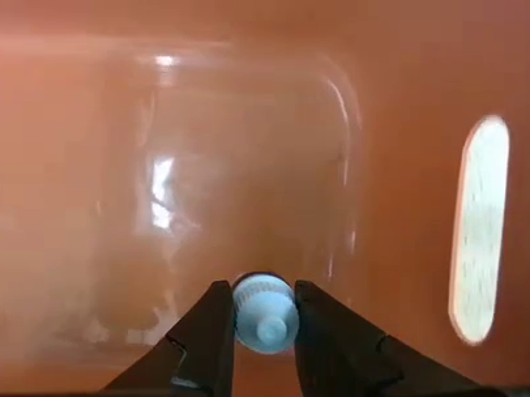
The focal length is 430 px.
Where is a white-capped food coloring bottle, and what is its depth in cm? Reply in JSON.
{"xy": [260, 311], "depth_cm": 9.4}
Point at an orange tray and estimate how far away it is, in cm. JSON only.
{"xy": [11, 79], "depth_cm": 14.5}
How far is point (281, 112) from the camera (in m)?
0.14
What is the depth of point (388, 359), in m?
0.07
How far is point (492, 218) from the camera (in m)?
0.15
